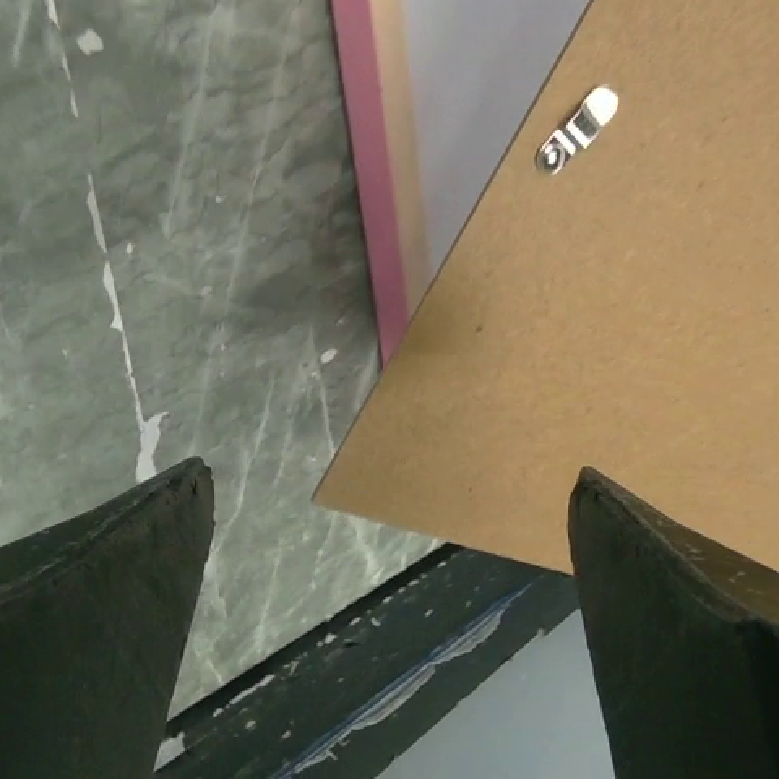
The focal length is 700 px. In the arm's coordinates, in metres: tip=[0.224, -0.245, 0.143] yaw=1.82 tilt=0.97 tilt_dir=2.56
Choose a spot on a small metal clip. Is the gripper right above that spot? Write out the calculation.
Small metal clip: pixel (576, 133)
Going straight down, the gripper lands at: (116, 362)
Offset right in the picture: about 0.057 m
Offset up in the picture: about 0.071 m
Picture right, in the arm's axes = (cos(yaw), sin(yaw)) = (cos(1.82), sin(1.82)) = (-0.247, 0.969)
Picture up, in the arm's axes = (-sin(yaw), cos(yaw)) = (-0.969, -0.247)
Move = offset right * picture right + offset up * picture up = 0.057 * (-0.247, 0.969) + 0.071 * (-0.969, -0.247) = (-0.083, 0.038) m
Goal = tip + move = (0.224, -0.245) + (-0.083, 0.038) = (0.141, -0.207) m
Length of the move = sqrt((-0.083)^2 + 0.038^2) = 0.091 m
Lined up (within 0.02 m)? 0.091 >= 0.02, so no
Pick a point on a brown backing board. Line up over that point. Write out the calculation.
Brown backing board: pixel (768, 315)
Going straight down, the gripper lands at: (116, 362)
Offset right in the picture: about 0.125 m
Offset up in the picture: about 0.022 m
Picture right, in the arm's axes = (cos(yaw), sin(yaw)) = (cos(1.82), sin(1.82)) = (-0.247, 0.969)
Picture up, in the arm's axes = (-sin(yaw), cos(yaw)) = (-0.969, -0.247)
Move = offset right * picture right + offset up * picture up = 0.125 * (-0.247, 0.969) + 0.022 * (-0.969, -0.247) = (-0.052, 0.116) m
Goal = tip + move = (0.224, -0.245) + (-0.052, 0.116) = (0.172, -0.129) m
Length of the move = sqrt((-0.052)^2 + 0.116^2) = 0.127 m
Lined up already (within 0.02 m)? 0.127 >= 0.02, so no
